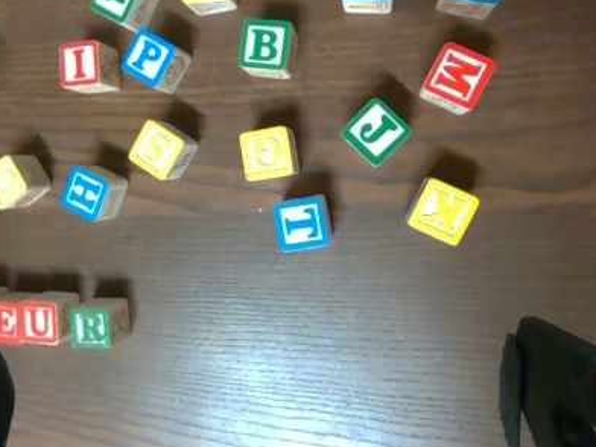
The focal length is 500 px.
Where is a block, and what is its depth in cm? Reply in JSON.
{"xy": [464, 69], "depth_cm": 27.4}
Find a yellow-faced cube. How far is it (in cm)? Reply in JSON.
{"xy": [268, 145], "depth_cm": 30.4}
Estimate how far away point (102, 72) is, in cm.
33.5
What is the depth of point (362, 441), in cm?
32.9
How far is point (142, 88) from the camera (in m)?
0.356
